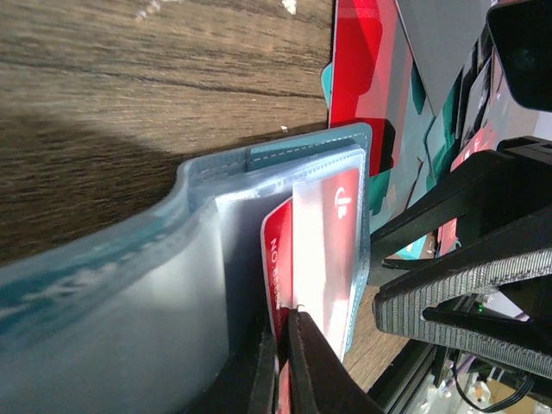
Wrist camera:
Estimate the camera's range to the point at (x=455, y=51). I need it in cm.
16.6 centimetres
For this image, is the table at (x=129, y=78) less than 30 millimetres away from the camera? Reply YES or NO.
NO
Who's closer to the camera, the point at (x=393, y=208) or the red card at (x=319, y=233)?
The red card at (x=319, y=233)
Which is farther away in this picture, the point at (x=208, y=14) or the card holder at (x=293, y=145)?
The card holder at (x=293, y=145)
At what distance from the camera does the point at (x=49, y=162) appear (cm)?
5.3 centimetres
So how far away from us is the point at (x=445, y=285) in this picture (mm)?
105 millimetres
